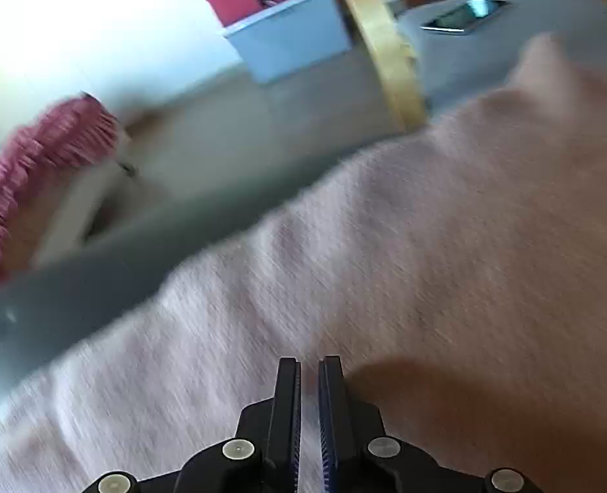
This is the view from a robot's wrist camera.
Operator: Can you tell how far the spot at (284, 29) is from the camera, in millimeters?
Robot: 1691 mm.
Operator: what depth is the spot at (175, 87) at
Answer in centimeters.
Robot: 224.4 cm.
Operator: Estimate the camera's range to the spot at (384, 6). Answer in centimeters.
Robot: 34.7 cm.
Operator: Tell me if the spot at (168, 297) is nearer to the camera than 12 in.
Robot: Yes.
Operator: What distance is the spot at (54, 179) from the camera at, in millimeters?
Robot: 1242 mm.
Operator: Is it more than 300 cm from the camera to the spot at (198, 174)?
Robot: No.
